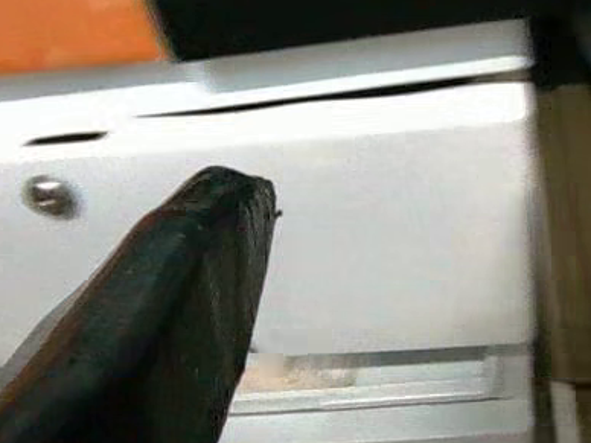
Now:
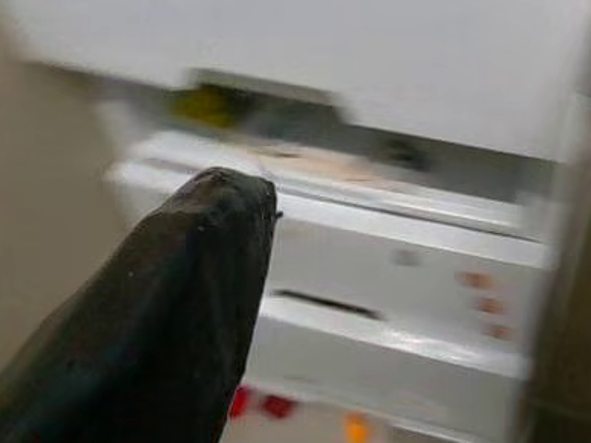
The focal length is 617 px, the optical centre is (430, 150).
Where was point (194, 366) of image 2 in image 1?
on the gripper
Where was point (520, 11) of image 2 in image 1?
[430, 203]
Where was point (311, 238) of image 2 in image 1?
out of view
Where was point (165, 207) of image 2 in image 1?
on the gripper
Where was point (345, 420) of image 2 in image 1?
out of view
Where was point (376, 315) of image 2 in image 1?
out of view
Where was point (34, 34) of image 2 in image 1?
out of view
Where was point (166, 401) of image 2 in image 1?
on the gripper
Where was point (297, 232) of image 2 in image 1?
out of view
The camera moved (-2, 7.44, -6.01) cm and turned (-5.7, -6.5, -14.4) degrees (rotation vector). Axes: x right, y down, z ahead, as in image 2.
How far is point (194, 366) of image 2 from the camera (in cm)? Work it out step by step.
Same point in image 1: it moves with the camera, so can't triangulate
Estimated depth ≈ 6.9 cm
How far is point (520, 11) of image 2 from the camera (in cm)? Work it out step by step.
Same point in image 1: (430, 203)
Lens distortion: small
Corrected for the turn = (430, 203) rotated by (5.7, 6.5, 14.4) degrees = (494, 149)
Parallax in y = 149 − 11 = 138 px
Pixels from centre = 149 − 150 = -1 px
Depth = (focal length × move down − pixels from centre × move ahead) ÷ parallax = (617 × 7.44 − (-1) × (-6.01)) ÷ 138 = (4590.48 − 6.01) ÷ 138 = 4584.47 ÷ 138 = 33.2 cm
